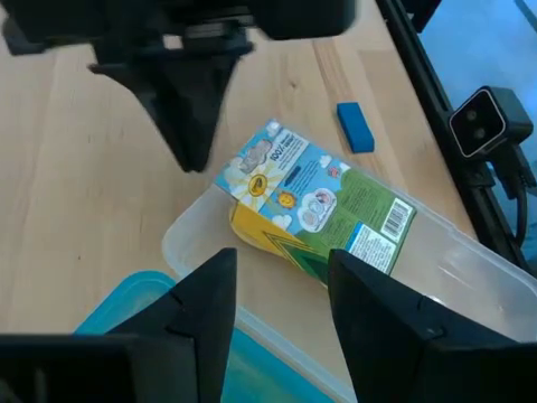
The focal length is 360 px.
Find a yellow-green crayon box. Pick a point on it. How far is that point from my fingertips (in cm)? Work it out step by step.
Where the fingertips would meet: pixel (284, 268), depth ≈ 11.0 cm
Yellow-green crayon box: pixel (316, 208), depth ≈ 22.2 cm
Ahead = object depth − fingertip depth = 22.2 − 11.0 = 11.2 cm
Right of the fingertips ≈ 3.0 cm
Down from the fingertips ≈ -1.7 cm
Distance = √(ahead² + right² + down²) = √(11.2² + 3.0² + (-1.7)²) = 11.7 cm
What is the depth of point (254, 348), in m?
0.217
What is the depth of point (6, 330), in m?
0.207
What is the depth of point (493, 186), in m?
0.301
